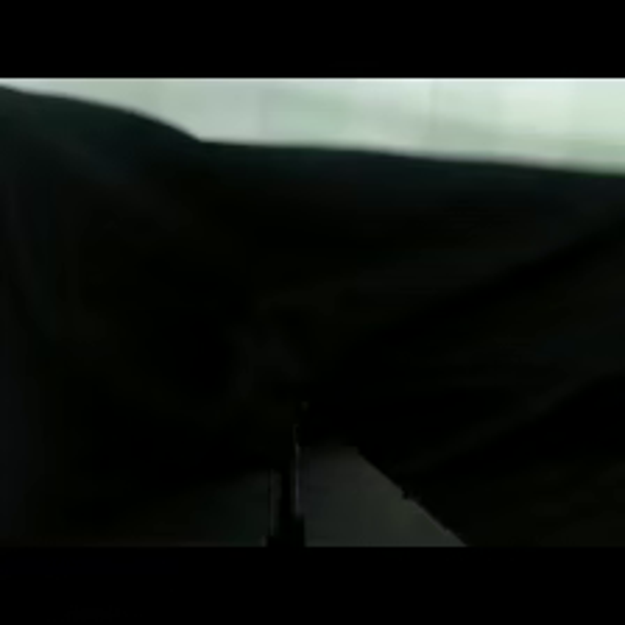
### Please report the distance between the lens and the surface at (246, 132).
257mm

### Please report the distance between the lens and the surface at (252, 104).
258mm

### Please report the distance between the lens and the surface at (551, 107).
321mm

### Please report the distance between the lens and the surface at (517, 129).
315mm

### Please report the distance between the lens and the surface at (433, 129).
291mm

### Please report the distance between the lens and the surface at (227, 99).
254mm

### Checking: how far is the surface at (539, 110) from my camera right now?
318mm

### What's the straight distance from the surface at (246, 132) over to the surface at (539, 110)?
151mm

